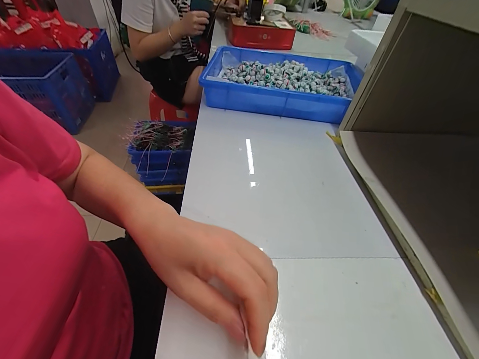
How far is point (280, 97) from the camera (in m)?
0.498
